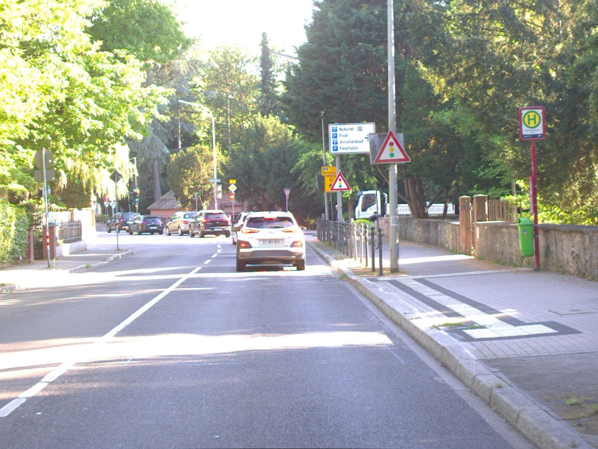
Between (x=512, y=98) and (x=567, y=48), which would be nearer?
(x=567, y=48)

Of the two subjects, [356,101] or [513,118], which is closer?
[513,118]

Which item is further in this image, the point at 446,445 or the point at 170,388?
the point at 170,388

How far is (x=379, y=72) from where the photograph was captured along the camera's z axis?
5680 cm

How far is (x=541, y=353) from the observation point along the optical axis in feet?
40.9

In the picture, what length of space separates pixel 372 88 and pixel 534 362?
1829 inches

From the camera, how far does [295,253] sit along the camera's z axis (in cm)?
3310

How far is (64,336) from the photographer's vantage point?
56.4 ft

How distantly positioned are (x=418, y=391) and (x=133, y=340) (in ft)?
18.3

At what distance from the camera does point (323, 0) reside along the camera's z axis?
61416 mm

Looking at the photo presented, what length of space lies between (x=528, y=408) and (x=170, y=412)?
2768 millimetres

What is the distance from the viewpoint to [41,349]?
15405 mm

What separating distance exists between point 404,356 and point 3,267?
23529 mm

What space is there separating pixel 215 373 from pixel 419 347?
11.5ft

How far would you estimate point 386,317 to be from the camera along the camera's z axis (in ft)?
64.2

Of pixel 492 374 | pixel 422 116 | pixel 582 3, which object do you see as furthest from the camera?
pixel 422 116

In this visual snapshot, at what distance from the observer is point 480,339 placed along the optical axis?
548 inches

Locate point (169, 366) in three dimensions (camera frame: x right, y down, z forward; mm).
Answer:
(-1340, 1454, 13253)

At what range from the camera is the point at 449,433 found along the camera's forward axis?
29.9 feet

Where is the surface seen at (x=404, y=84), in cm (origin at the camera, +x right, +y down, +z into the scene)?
(480, -633, 5824)

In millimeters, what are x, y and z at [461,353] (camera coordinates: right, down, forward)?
(1632, 1278, 12877)

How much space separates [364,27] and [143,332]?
3982cm

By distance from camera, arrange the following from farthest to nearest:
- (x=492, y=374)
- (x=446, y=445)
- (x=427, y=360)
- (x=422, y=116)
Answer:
(x=422, y=116), (x=427, y=360), (x=492, y=374), (x=446, y=445)
